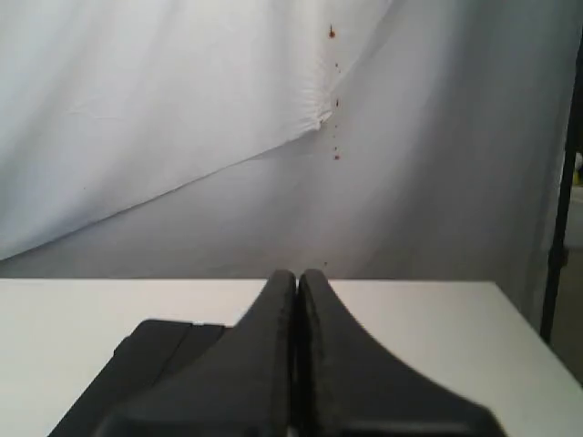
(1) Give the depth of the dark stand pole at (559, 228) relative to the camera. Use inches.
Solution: 38 in.
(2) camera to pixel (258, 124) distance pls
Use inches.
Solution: 37 in.
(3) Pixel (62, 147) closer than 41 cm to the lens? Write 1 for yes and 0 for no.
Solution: 0
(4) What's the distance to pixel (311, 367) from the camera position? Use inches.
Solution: 3 in.
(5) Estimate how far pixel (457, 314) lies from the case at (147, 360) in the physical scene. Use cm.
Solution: 43 cm.
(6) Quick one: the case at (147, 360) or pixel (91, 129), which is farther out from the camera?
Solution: Pixel (91, 129).
